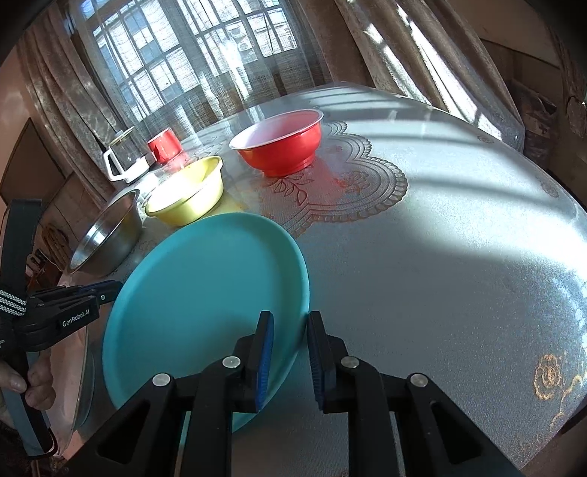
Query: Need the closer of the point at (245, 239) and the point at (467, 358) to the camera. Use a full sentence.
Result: Between the point at (245, 239) and the point at (467, 358), the one closer to the camera is the point at (467, 358).
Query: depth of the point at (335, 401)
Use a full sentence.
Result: The distance from the camera to the point at (335, 401) is 5.9 cm.
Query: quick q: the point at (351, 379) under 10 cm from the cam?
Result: Yes
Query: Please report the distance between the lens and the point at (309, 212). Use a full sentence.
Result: The z-distance from the camera to the point at (309, 212) is 20.1 cm.
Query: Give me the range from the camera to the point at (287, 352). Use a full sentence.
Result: The range from the camera to the point at (287, 352) is 11.1 cm.
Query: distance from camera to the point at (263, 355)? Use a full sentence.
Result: The point at (263, 355) sits 8.2 cm from the camera.
